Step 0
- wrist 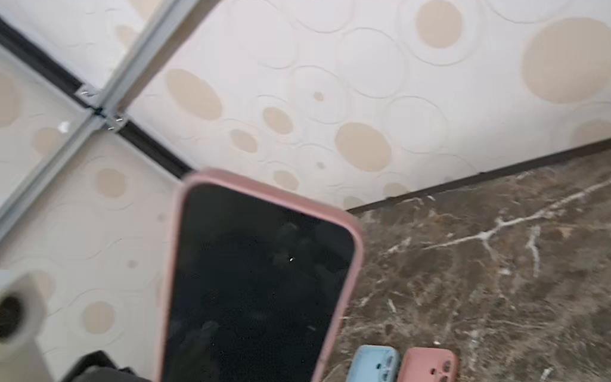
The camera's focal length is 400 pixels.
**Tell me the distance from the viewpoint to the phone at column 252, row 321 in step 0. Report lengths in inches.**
6.8

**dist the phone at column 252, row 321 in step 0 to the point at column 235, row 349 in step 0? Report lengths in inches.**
0.7

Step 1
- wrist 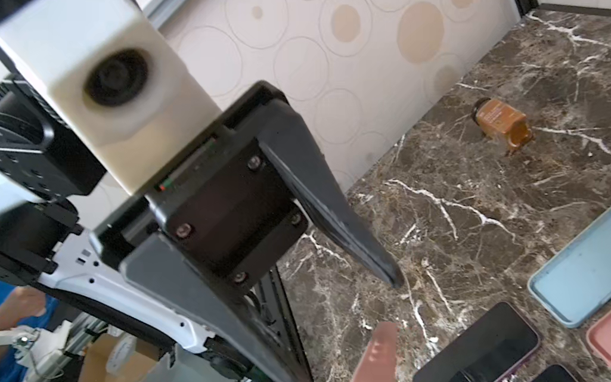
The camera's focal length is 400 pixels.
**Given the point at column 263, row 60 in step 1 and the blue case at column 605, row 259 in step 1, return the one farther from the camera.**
point at column 263, row 60 in step 1

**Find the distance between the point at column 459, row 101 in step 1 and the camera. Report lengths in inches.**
29.5

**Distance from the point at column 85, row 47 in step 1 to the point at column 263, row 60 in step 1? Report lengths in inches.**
26.6

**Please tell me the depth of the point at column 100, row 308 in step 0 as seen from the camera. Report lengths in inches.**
32.8

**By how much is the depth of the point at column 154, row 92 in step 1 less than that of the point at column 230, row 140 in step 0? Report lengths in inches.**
27.7

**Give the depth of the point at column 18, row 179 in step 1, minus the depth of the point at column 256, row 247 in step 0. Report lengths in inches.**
5.0

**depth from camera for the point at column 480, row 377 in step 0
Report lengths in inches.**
15.3

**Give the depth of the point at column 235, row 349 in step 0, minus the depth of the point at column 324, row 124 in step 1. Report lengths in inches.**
-25.8

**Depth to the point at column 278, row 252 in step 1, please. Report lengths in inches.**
8.3

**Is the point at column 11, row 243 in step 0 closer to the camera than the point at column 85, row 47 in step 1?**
nope

